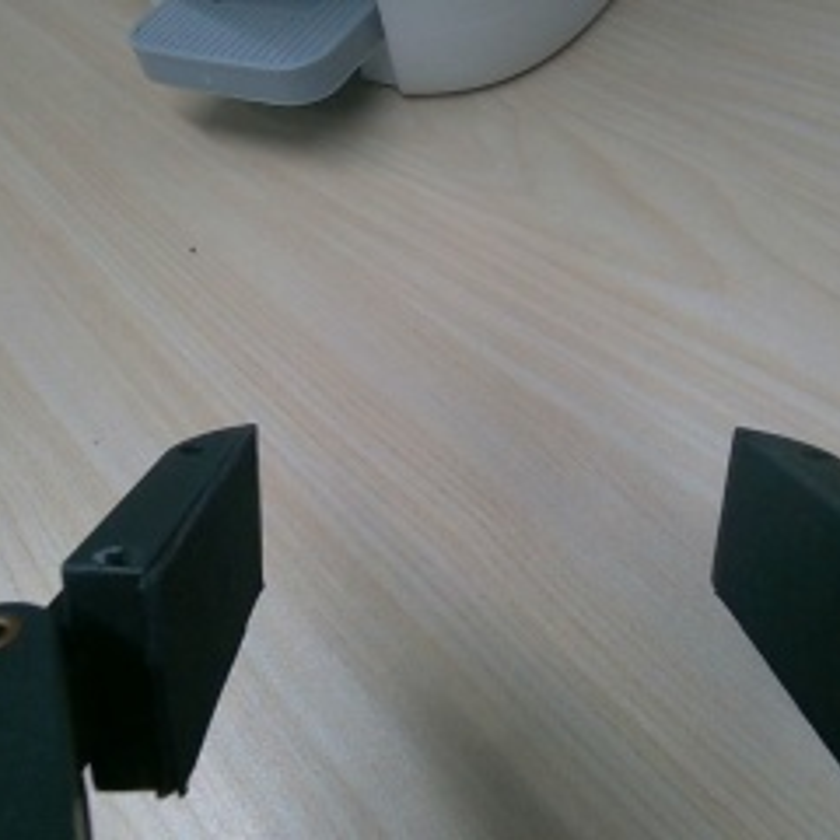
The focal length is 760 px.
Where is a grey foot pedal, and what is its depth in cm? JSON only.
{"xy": [264, 50], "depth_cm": 19.9}
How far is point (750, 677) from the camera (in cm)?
12.8
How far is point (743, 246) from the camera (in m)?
0.179
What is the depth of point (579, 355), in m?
0.170
